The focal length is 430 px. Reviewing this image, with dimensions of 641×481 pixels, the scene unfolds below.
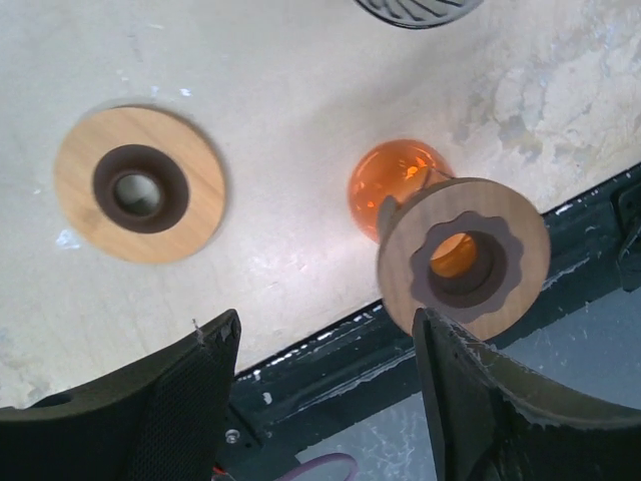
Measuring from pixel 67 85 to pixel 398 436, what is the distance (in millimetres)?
432

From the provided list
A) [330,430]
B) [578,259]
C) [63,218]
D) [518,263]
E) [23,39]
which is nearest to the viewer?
[518,263]

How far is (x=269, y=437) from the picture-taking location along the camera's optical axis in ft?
1.433

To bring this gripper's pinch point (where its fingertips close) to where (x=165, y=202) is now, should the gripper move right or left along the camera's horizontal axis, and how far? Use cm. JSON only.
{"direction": "left", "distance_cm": 12.2}

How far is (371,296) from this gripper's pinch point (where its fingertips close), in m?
0.254

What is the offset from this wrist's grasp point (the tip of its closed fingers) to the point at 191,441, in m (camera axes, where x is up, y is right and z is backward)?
(-0.021, -0.036, 0.044)

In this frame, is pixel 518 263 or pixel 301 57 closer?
pixel 518 263

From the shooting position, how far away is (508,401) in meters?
0.070

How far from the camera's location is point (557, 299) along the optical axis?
407mm

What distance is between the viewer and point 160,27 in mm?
308

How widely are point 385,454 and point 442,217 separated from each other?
0.340 m

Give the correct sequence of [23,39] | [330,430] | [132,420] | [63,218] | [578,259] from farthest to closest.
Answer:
[330,430]
[578,259]
[63,218]
[23,39]
[132,420]

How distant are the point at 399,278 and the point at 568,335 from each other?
299 mm

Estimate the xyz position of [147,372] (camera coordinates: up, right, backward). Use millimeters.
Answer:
(-28, -36, -94)

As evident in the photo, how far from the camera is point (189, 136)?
324mm

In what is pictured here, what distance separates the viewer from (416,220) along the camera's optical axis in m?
0.223

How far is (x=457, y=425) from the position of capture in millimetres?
103

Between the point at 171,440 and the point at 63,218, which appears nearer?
the point at 171,440

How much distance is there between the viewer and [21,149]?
330mm

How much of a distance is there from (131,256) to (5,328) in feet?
0.431

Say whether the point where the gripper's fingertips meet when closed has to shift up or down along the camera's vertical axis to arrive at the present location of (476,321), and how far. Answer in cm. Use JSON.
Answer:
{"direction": "down", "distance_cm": 2.1}

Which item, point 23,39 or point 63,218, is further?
point 63,218

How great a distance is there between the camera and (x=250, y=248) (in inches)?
14.62

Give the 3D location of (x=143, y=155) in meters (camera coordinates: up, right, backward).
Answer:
(0.061, -0.127, -0.324)

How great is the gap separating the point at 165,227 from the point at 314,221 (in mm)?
118

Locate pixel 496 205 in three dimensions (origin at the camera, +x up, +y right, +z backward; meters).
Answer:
(0.019, 0.094, -0.223)

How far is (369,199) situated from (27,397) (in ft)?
1.155
